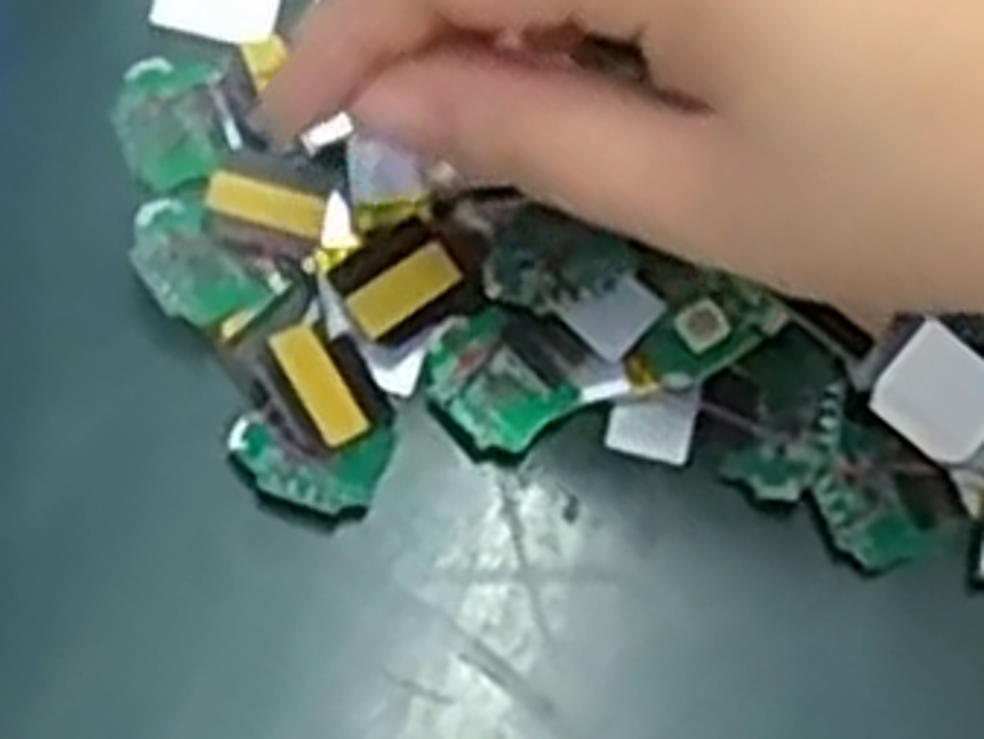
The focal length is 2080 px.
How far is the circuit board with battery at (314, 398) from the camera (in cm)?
34.7
